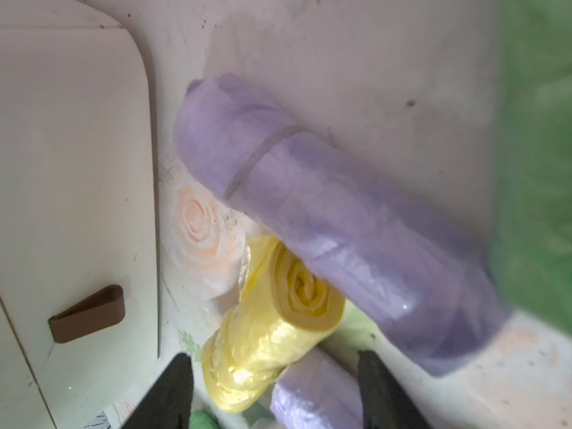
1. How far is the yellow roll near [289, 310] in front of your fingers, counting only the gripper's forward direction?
1.8 cm
